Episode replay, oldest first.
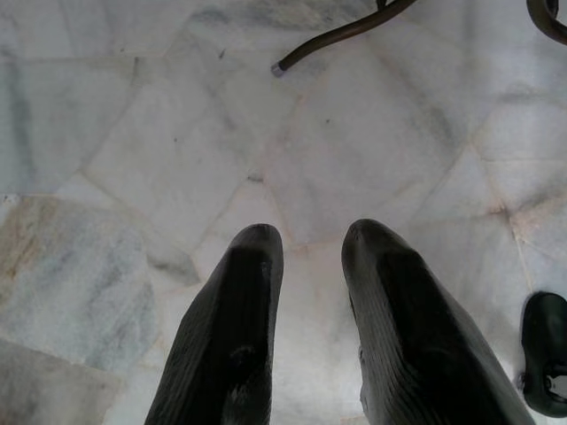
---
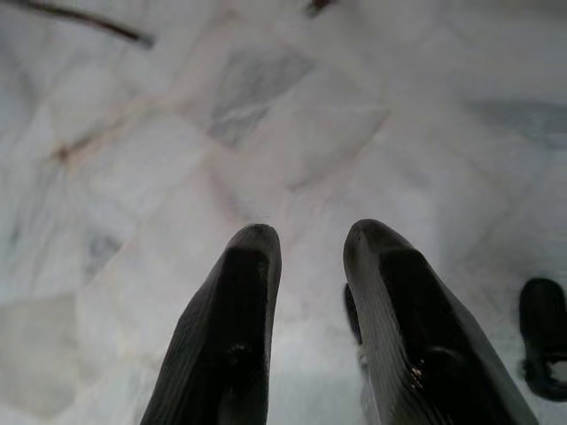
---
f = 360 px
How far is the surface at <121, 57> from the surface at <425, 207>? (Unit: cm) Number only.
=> 75.0
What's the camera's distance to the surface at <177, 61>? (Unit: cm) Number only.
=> 81.6
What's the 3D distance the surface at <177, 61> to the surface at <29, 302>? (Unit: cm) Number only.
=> 65.1
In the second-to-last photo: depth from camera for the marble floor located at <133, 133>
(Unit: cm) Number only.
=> 79.8
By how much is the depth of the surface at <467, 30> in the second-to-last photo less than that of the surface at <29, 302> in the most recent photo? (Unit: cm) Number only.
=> 13.7
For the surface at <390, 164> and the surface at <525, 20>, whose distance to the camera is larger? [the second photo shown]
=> surface at <525, 20>
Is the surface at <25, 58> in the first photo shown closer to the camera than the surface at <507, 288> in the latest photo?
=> no
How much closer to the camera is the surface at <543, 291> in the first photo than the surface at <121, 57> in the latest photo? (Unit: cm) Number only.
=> 22.4
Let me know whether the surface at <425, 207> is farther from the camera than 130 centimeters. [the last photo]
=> no
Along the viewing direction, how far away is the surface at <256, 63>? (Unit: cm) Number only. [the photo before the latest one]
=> 75.2
